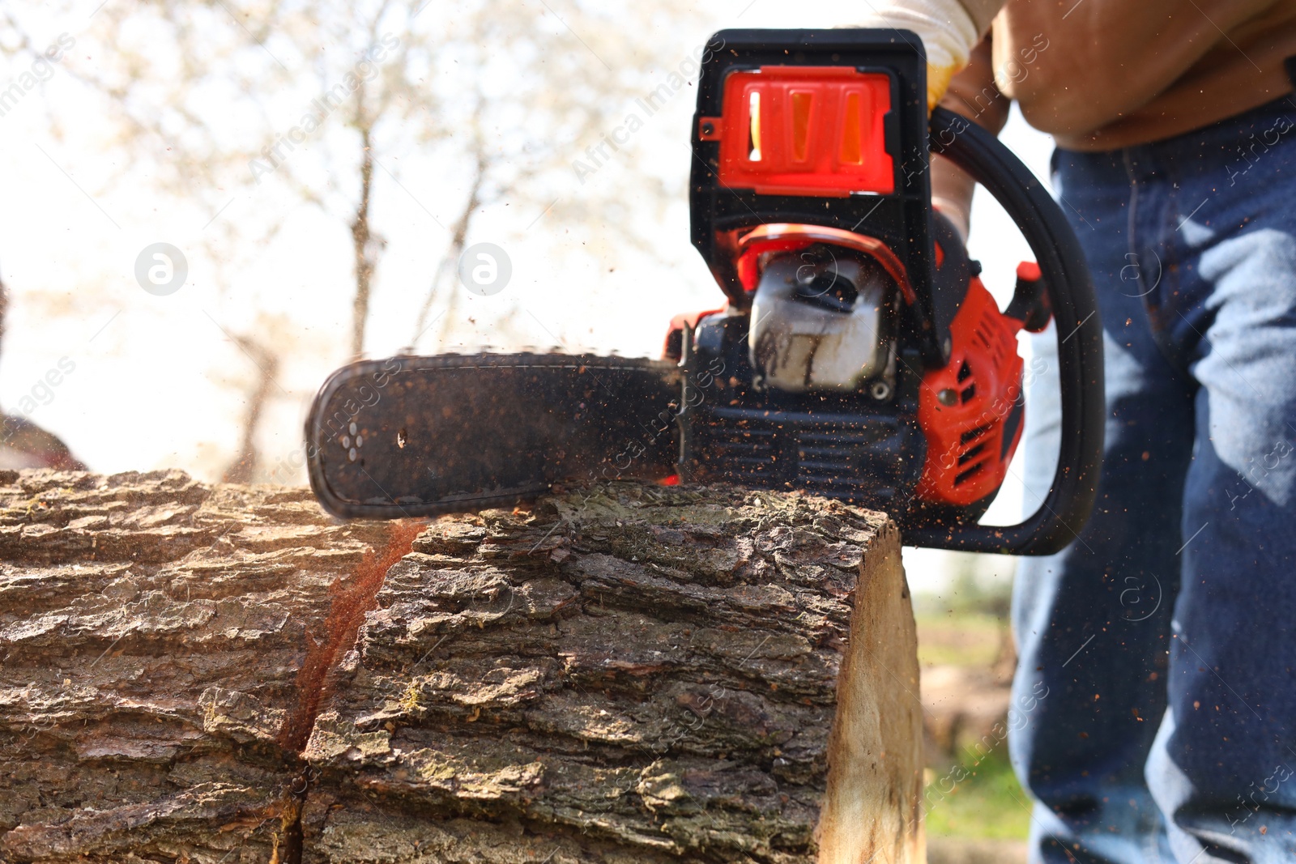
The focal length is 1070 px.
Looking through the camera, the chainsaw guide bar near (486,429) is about 25.2 in away.
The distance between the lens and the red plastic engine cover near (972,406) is 27.3 in.
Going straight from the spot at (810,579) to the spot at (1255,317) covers 14.8 in.
